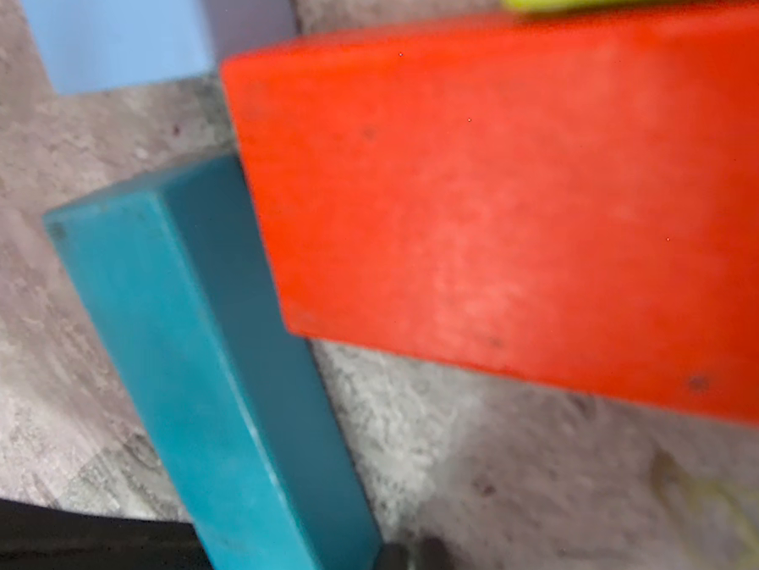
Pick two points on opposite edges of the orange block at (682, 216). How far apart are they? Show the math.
Real span ≈ 2.9 cm
Opposite edges: (663, 5), (700, 413)
Span in pixels = √((700 - 663)² + (413 - 5)²) = 410 px
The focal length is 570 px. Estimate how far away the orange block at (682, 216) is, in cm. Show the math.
Depth = focal length · real span / span in pixels = 570 · 2.9 / 410 = 4.0 cm
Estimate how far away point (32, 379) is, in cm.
15.0
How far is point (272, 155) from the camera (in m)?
0.057
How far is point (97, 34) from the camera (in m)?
0.061
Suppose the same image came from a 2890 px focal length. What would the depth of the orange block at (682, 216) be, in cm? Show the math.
Depth = focal length · real span / span in pixels = 2890 · 2.9 / 410 = 20.4 cm
